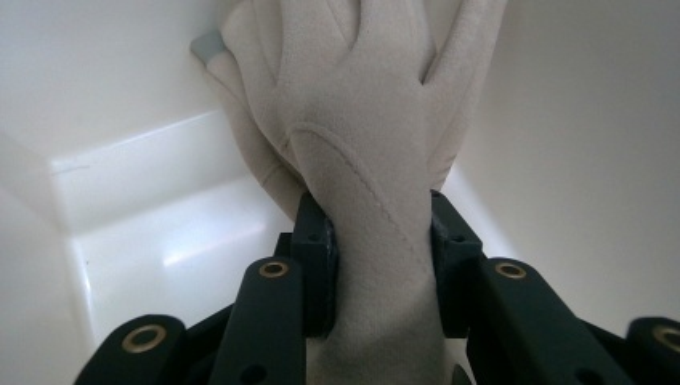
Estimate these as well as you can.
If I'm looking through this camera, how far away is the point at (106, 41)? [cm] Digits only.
16.2
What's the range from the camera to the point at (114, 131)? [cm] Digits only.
19.9
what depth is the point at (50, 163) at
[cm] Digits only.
19.2
